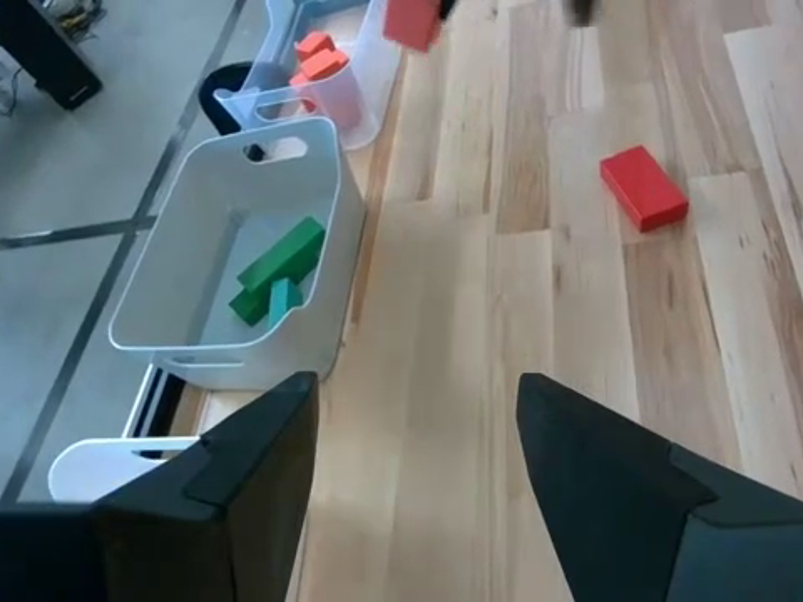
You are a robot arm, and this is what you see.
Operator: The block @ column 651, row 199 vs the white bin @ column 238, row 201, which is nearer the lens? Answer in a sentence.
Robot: The block is closest.
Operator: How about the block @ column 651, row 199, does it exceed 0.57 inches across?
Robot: Yes.
